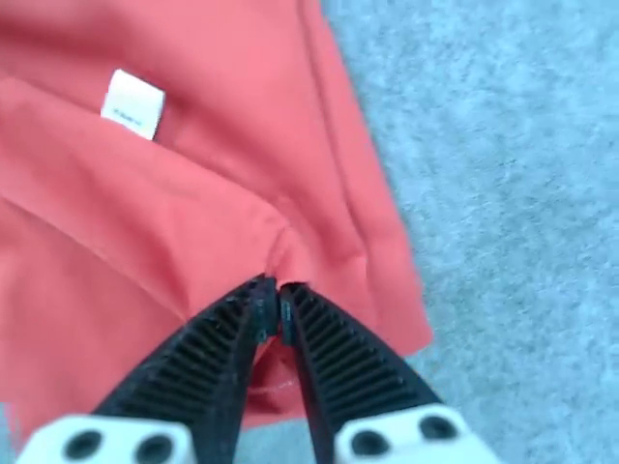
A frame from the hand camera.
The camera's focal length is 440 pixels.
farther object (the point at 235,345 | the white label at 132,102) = white label at 132,102
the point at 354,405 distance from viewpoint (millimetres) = 84
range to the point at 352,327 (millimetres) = 106
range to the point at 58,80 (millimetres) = 136
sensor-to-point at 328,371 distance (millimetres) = 92
